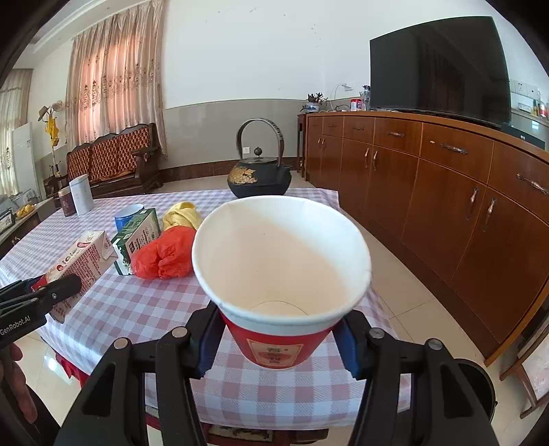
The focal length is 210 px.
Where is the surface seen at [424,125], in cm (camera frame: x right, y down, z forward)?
(66.3, -49.9, 67.1)

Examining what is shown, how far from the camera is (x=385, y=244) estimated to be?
113.1 cm

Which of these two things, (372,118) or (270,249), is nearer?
(270,249)

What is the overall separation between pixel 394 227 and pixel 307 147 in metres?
1.458

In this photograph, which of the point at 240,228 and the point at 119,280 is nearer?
the point at 240,228

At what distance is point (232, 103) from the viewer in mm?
2180

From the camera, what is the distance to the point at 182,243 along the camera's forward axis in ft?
0.786

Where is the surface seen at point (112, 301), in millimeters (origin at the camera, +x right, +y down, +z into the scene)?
(-218, 86, 205)

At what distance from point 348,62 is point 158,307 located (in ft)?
8.476

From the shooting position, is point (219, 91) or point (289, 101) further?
point (289, 101)

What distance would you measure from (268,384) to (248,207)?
138mm

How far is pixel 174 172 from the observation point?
8.019ft

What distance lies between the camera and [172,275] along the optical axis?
0.234 metres

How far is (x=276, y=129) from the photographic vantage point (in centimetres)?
39.3

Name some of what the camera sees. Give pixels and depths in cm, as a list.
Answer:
- empty red cup (275, 347): 8.0 cm

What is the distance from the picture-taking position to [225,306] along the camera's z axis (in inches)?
2.46

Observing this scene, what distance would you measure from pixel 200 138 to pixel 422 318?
2.766 m

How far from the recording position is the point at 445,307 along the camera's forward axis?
680mm
